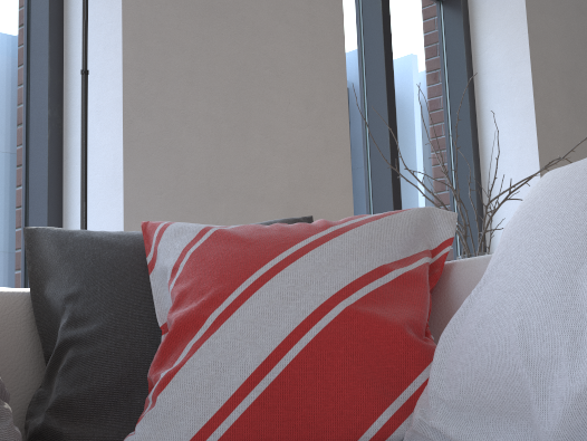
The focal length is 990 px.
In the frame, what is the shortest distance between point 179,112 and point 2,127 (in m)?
0.58

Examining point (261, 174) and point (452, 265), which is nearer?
point (452, 265)

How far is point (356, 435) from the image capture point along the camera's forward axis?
132cm

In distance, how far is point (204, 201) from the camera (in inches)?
126

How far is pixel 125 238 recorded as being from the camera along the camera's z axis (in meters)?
1.73

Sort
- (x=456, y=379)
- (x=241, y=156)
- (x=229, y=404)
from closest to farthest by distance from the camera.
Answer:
(x=456, y=379)
(x=229, y=404)
(x=241, y=156)

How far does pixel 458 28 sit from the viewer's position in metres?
4.97

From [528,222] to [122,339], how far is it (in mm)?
685

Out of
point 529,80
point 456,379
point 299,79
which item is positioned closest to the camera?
point 456,379

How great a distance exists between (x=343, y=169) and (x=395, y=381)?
235 cm

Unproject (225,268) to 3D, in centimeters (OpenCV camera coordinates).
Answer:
(-10, 7, 146)

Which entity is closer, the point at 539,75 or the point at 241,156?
the point at 241,156

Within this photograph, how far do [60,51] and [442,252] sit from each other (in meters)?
2.08

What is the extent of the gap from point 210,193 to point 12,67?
0.79 m

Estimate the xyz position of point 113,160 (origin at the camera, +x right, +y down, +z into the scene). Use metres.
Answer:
(-0.54, -0.18, 3.04)

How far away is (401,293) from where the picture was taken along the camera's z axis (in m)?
1.45

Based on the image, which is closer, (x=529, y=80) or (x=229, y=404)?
(x=229, y=404)

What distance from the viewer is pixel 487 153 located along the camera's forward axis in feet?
15.9

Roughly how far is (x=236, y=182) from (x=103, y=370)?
1.79 meters

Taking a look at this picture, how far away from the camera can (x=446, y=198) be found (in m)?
4.84

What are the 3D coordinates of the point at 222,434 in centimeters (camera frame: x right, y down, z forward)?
(-9, 28, 132)

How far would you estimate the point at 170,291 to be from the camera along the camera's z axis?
152 cm

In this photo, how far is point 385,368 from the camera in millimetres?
1352
